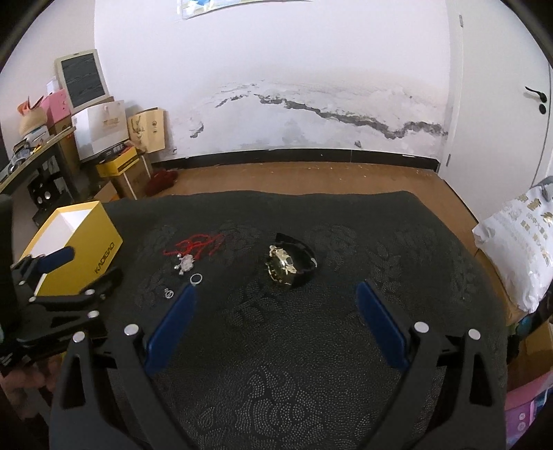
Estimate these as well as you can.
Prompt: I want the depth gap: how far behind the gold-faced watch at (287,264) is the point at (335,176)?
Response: 1113 mm

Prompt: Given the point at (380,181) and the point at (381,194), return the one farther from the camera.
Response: the point at (380,181)

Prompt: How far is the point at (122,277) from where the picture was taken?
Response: 291 mm

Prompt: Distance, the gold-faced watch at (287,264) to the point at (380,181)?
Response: 1298 mm

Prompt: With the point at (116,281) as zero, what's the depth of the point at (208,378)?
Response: -98 mm

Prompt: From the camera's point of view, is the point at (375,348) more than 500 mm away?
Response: no

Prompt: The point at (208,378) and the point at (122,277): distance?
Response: 238 mm

